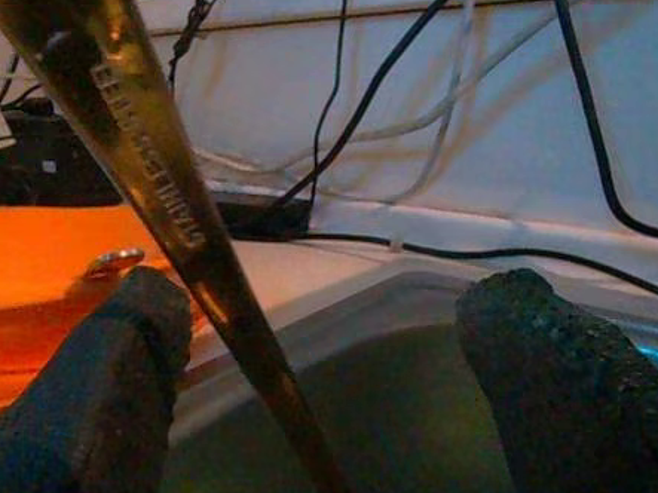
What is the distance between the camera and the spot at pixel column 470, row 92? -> About 46.7 cm.
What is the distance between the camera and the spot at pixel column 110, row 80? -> About 6.8 cm.
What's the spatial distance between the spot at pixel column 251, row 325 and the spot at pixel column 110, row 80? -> About 4.9 cm.
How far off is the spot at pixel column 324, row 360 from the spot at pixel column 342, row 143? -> About 19.9 cm.
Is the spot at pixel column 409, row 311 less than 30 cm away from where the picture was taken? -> No.
